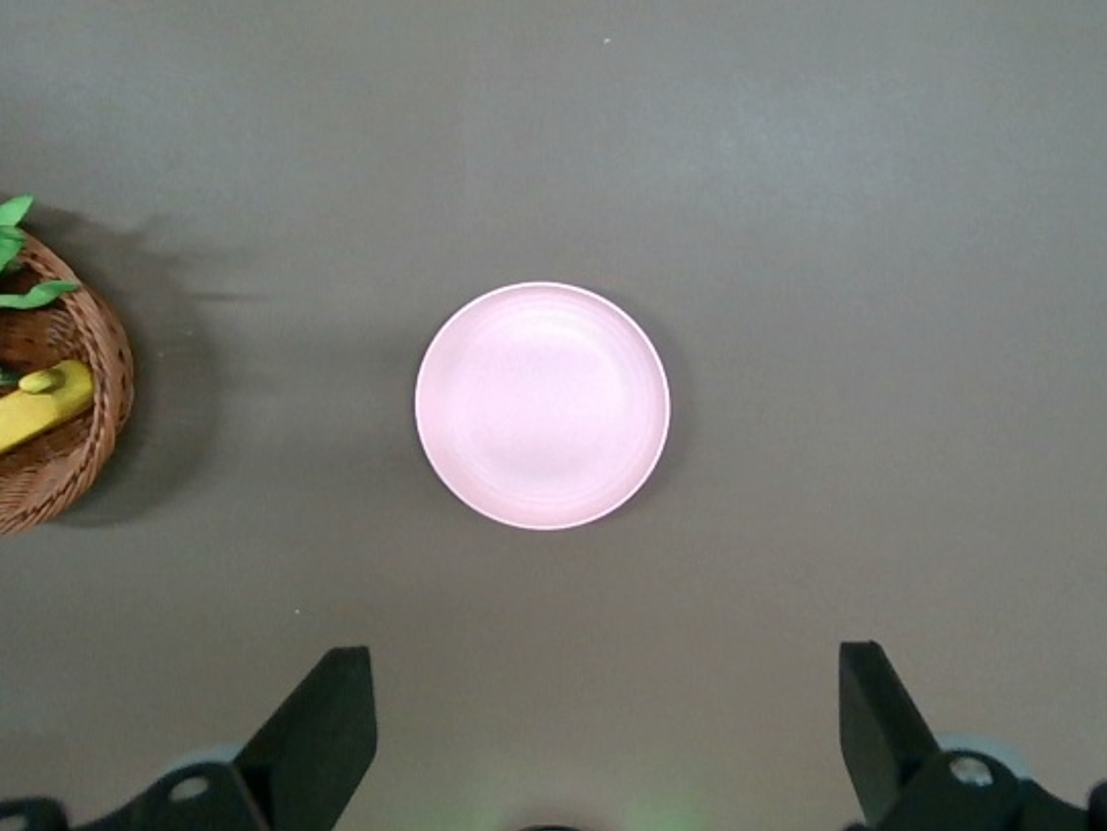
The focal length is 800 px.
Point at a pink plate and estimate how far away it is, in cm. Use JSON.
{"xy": [543, 387], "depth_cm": 63.2}
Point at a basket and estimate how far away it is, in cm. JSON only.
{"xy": [48, 471], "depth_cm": 59.9}
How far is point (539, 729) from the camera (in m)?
0.69
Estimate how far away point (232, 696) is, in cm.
67.7
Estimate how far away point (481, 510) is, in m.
0.63
